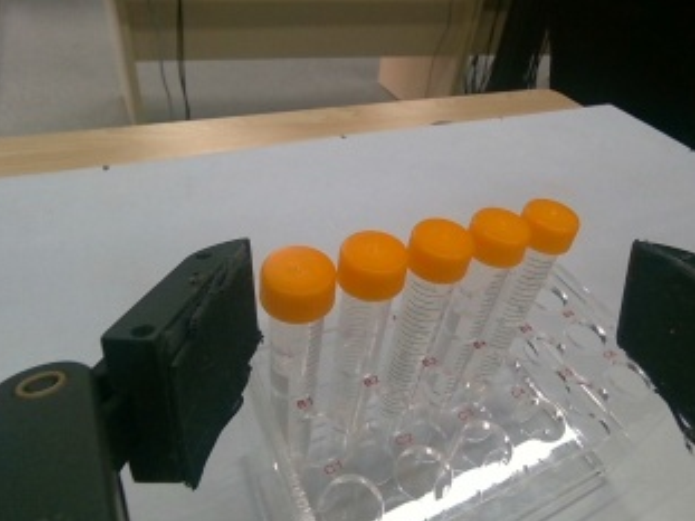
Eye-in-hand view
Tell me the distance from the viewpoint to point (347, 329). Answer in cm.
15.5
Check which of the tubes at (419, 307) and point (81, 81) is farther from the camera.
point (81, 81)
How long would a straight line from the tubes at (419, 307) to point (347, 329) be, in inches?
1.1
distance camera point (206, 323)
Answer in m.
0.076
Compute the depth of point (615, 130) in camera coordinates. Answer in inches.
21.9
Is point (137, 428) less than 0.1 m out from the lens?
Yes
